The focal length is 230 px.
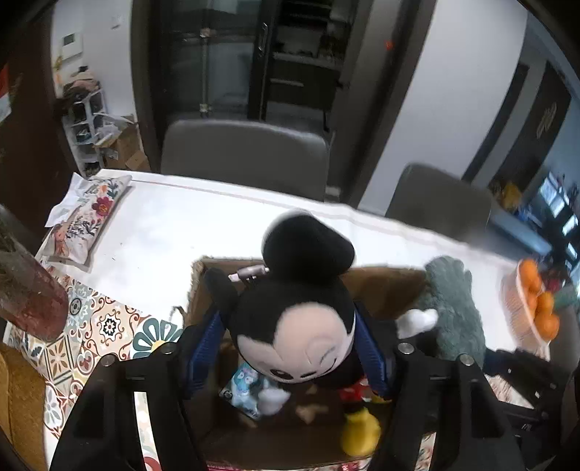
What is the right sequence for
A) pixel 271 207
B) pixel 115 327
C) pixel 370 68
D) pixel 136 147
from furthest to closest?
pixel 136 147 > pixel 370 68 > pixel 271 207 > pixel 115 327

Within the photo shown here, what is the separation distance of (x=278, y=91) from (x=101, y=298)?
3.142m

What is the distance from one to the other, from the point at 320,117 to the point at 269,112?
0.673 m

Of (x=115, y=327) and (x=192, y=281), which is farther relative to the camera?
(x=115, y=327)

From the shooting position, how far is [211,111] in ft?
4.015

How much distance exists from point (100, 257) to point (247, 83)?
3.989 ft

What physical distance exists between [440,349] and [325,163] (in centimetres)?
39.8

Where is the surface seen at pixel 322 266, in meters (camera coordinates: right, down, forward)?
(0.013, 0.013, 0.089)

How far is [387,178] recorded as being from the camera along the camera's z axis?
50.45 inches

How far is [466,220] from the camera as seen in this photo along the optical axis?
49.1 cm

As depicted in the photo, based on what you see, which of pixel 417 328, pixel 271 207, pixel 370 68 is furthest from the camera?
pixel 370 68

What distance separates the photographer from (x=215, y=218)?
0.391 m

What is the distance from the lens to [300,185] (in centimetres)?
46.1

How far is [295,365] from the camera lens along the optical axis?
0.078 metres

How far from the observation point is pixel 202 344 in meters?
0.078

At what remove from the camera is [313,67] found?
229.9cm

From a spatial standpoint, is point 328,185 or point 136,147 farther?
point 328,185

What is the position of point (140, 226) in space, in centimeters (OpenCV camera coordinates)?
(-27.7, -2.0, 35.2)

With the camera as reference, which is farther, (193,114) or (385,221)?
(193,114)

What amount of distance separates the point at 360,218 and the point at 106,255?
498mm

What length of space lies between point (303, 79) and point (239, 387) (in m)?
3.175

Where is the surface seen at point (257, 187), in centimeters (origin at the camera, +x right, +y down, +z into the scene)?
(-6.9, -10.3, 47.2)

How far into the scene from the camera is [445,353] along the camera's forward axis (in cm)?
8.5
